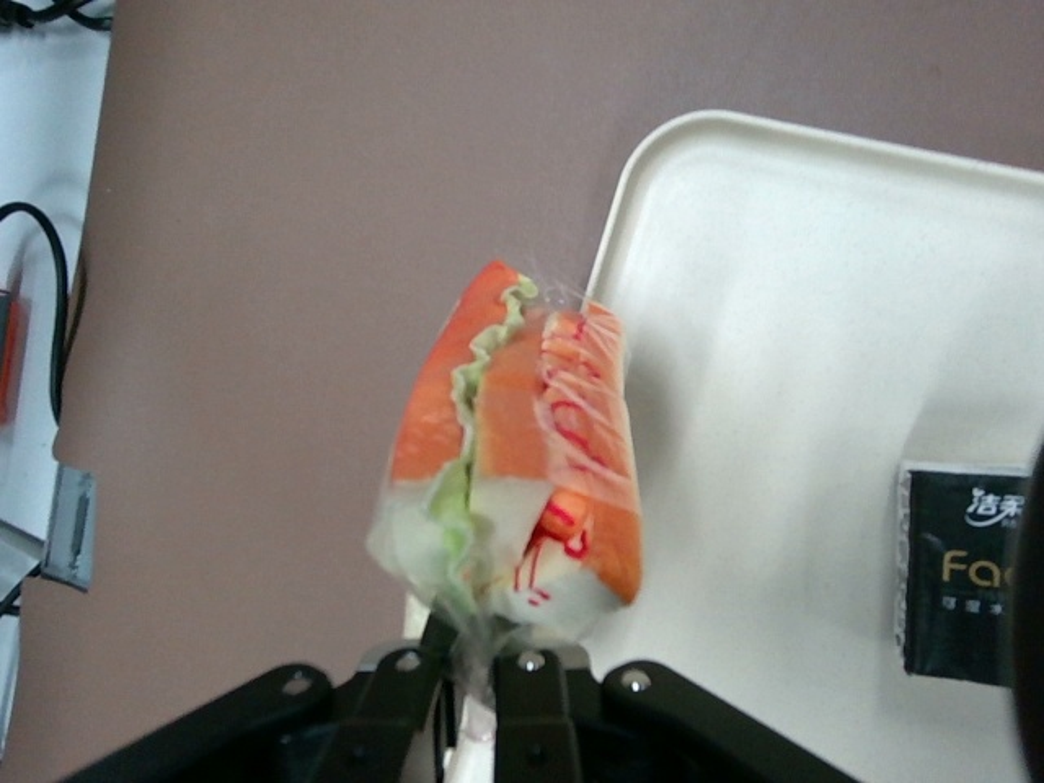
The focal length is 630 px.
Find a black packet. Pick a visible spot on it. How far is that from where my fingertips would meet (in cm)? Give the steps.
Where the fingertips would meet: at (489, 608), depth ≈ 15.5 cm
Black packet: at (966, 575), depth ≈ 20.4 cm
Forward = object depth - fingertip depth = 20.4 - 15.5 = 4.9 cm
Right of the fingertips ≈ 15.3 cm
Down from the fingertips ≈ 0.7 cm
Total distance = √(forward² + right² + down²) = √(4.9² + 15.3² + 0.7²) = 16.1 cm
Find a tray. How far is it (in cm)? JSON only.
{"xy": [783, 312], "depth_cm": 24.4}
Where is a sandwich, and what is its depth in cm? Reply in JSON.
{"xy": [522, 465], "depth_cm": 12.8}
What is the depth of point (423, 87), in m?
0.286
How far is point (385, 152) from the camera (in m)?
0.294
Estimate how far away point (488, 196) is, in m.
0.280
